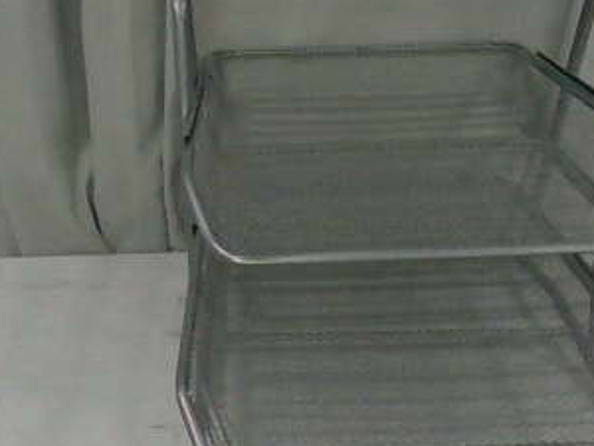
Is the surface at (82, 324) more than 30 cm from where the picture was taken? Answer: Yep.
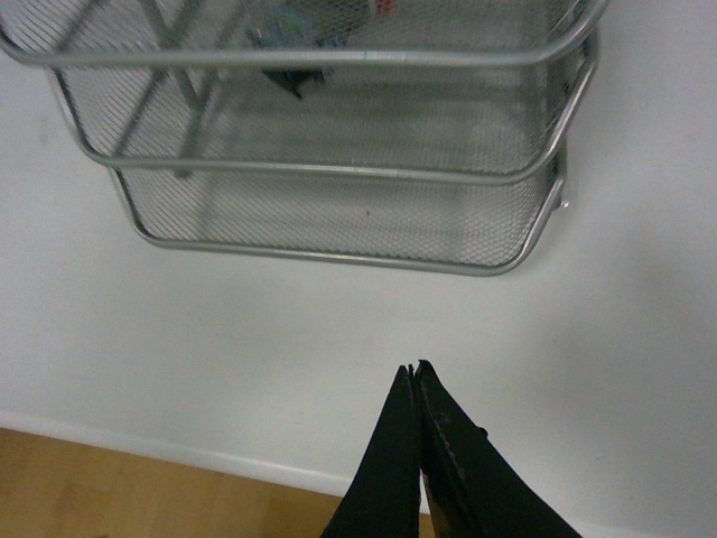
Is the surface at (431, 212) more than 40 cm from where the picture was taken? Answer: Nope.
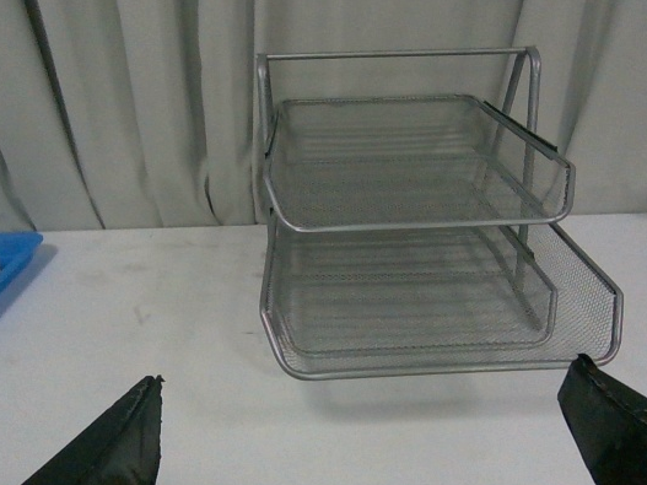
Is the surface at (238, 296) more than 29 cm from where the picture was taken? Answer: Yep.
